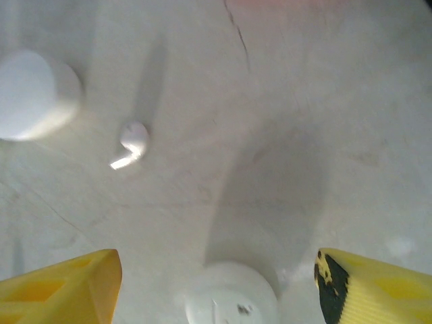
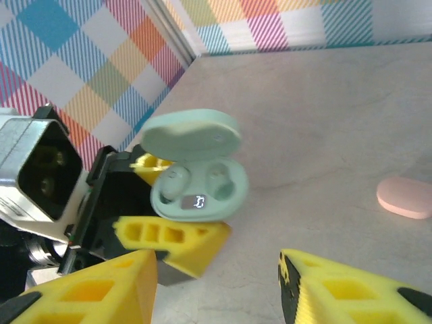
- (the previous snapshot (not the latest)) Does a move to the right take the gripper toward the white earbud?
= No
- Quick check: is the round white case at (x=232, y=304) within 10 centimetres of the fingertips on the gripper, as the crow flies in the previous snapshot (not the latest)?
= Yes
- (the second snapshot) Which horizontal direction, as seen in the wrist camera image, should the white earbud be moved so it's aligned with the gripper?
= right
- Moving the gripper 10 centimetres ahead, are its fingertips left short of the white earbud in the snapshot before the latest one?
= No
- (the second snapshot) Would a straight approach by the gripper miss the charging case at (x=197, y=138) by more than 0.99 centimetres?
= Yes
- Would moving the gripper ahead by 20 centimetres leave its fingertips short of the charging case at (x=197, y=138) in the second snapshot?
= No
